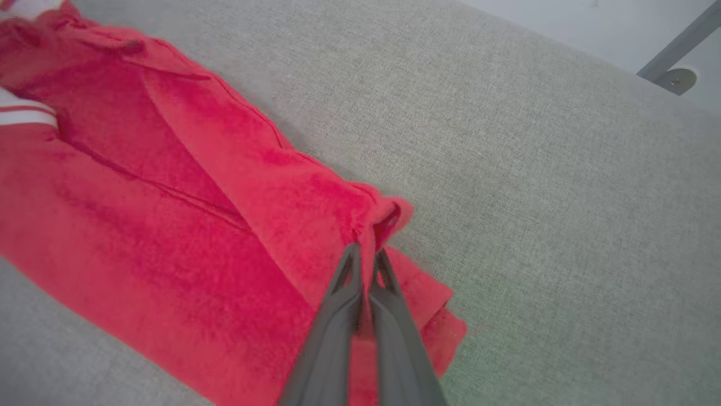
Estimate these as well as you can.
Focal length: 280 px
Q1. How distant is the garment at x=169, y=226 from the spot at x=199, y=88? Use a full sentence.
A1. The segment joining the spot at x=199, y=88 and the garment at x=169, y=226 has a length of 9 cm.

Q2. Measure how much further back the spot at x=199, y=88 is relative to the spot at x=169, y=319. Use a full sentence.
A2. The additional distance from the camera to the spot at x=199, y=88, beyond the spot at x=169, y=319, is 3 cm.

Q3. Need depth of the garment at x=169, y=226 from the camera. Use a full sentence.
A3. The garment at x=169, y=226 appears at a camera distance of 16 cm.

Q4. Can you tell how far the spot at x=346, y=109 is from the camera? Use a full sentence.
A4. The camera sees the spot at x=346, y=109 at a depth of 19 cm.

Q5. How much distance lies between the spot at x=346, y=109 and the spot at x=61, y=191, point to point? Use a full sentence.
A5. The spot at x=346, y=109 and the spot at x=61, y=191 are 19 cm apart.

